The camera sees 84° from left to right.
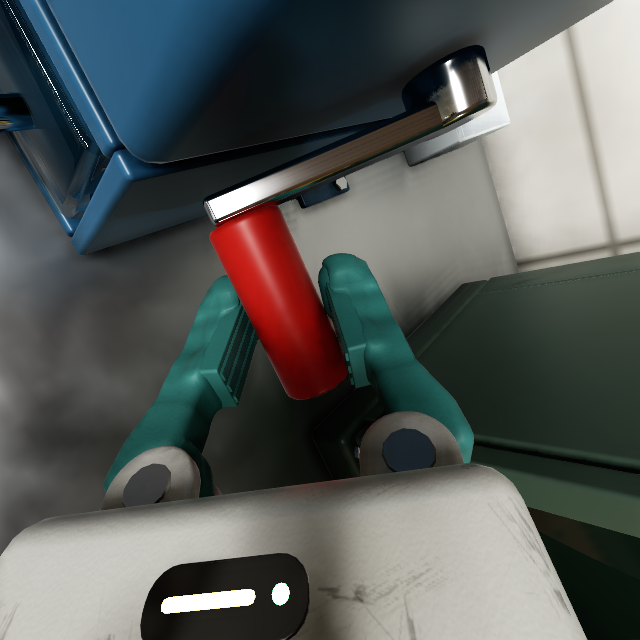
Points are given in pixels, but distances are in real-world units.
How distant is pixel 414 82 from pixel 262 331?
81 millimetres

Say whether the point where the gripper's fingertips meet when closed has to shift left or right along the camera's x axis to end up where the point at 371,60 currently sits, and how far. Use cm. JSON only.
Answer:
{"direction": "right", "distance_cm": 2.1}

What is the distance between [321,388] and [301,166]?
0.201ft

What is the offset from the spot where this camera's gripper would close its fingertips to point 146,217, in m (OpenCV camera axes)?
(-0.055, -0.029, 0.012)

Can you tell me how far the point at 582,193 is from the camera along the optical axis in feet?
1.308

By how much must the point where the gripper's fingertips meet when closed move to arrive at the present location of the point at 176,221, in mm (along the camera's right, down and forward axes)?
(-58, -37, 47)

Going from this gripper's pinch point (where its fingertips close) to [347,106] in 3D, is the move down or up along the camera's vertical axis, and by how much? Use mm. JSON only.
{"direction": "up", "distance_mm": 55}

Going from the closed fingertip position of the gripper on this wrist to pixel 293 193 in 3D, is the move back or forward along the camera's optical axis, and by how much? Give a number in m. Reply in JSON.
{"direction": "back", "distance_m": 0.026}

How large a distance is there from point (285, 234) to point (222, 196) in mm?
19

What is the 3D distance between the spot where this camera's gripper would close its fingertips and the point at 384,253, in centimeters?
18.4

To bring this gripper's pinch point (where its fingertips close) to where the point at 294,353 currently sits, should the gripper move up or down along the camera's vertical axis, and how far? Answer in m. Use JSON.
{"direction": "down", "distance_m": 0.019}

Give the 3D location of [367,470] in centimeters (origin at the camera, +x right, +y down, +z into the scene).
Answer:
(0.8, 2.7, 6.3)

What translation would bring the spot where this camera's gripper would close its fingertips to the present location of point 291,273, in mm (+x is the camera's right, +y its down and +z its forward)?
(2, -3, -25)

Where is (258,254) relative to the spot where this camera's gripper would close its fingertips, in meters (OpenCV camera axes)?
(-0.006, -0.008, -0.029)

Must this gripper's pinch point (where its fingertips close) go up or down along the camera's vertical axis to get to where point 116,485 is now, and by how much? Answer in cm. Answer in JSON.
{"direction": "down", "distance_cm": 4.2}

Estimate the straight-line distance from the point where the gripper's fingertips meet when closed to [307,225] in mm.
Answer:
127

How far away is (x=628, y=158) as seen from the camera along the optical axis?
362 mm

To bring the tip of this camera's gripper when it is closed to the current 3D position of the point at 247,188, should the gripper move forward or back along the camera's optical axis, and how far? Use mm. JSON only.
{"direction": "back", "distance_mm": 30}

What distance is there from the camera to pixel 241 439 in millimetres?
193

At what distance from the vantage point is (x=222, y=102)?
68 mm
